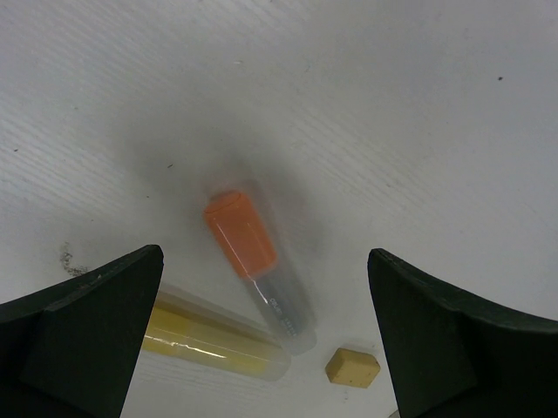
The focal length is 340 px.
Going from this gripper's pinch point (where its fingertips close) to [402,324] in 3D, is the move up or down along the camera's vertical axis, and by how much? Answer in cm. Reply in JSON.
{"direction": "down", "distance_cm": 1.9}

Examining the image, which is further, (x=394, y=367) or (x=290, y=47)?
(x=290, y=47)

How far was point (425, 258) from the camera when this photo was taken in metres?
0.218

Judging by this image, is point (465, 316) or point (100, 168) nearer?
point (465, 316)

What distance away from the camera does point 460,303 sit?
0.085 metres

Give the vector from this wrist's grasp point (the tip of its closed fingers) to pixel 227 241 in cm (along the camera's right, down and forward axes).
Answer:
(-1.7, -0.4, 1.5)

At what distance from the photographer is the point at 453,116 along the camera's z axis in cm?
18.0

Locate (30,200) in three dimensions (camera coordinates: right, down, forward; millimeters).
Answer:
(-109, -6, 150)

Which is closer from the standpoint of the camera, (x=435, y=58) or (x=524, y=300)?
(x=435, y=58)

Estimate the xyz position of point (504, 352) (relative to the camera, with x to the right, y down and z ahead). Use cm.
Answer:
(4.1, 2.5, 6.1)

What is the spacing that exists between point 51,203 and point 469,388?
6.67 inches

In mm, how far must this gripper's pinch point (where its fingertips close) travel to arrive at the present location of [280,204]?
37

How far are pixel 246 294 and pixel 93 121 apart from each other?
119 millimetres

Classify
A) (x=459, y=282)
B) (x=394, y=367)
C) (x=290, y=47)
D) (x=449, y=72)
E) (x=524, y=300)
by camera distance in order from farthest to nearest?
(x=524, y=300)
(x=459, y=282)
(x=449, y=72)
(x=290, y=47)
(x=394, y=367)

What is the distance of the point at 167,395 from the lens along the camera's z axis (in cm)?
21.9

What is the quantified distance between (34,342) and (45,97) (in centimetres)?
10.6

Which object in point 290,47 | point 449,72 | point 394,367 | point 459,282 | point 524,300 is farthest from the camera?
point 524,300

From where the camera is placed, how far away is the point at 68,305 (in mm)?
83

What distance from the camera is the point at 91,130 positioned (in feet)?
0.472

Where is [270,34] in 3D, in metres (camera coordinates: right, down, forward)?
(-0.002, -0.077, 0.144)

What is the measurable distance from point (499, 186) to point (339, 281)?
11.4 cm

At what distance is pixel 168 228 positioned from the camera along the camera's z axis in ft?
0.558

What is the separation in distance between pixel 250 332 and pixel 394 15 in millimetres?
186

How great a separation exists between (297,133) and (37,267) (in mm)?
142

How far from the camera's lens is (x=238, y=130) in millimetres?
158

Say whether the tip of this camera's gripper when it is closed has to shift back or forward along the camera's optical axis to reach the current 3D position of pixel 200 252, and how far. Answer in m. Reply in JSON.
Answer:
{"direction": "forward", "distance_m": 0.030}

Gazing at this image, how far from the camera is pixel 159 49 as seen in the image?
0.449ft
